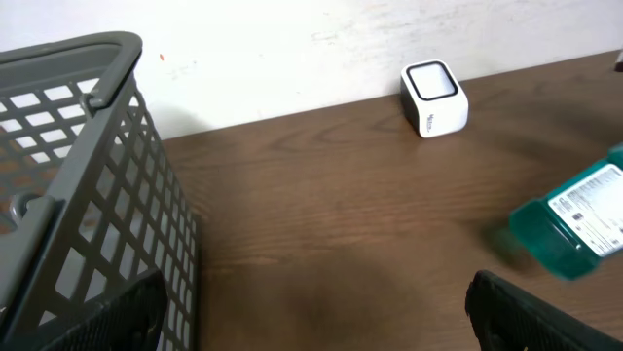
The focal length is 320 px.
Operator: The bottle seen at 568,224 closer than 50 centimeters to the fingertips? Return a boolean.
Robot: True
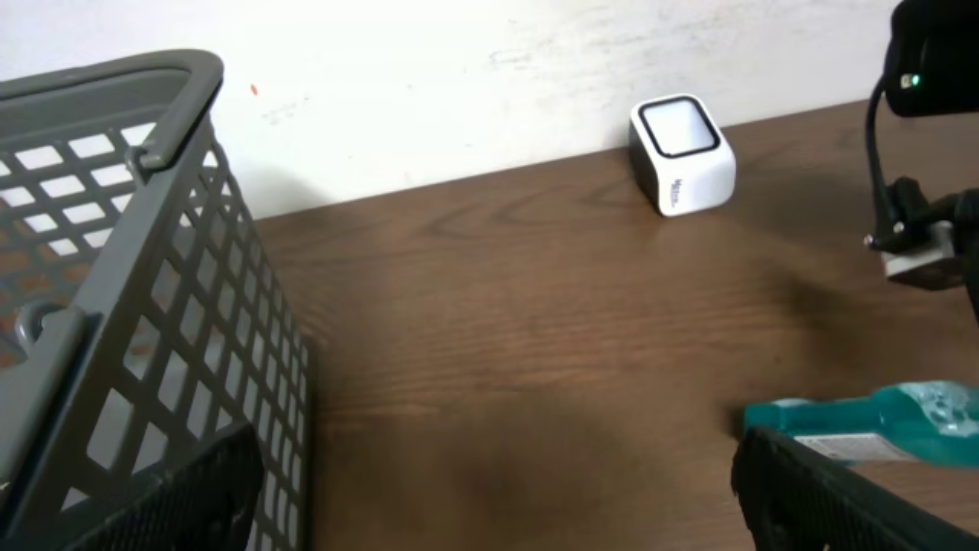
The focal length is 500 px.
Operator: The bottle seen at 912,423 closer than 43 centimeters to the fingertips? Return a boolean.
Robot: True
